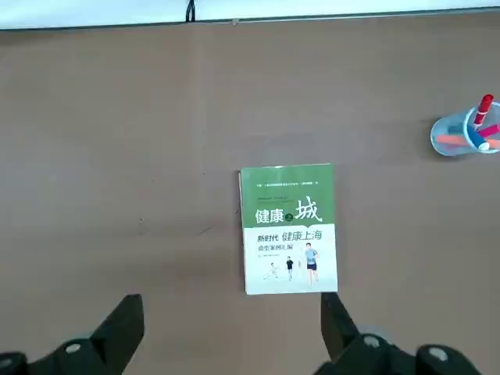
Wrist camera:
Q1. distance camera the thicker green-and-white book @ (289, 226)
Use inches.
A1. Roughly 22.5 in from the viewpoint.

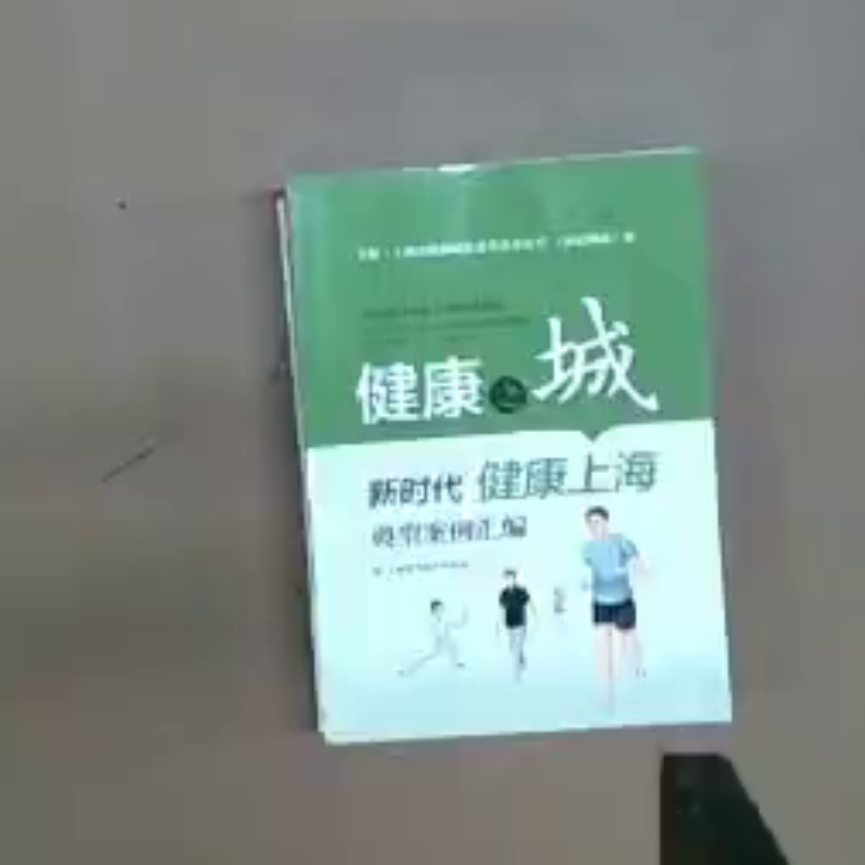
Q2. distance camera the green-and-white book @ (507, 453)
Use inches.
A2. Roughly 21.9 in from the viewpoint.

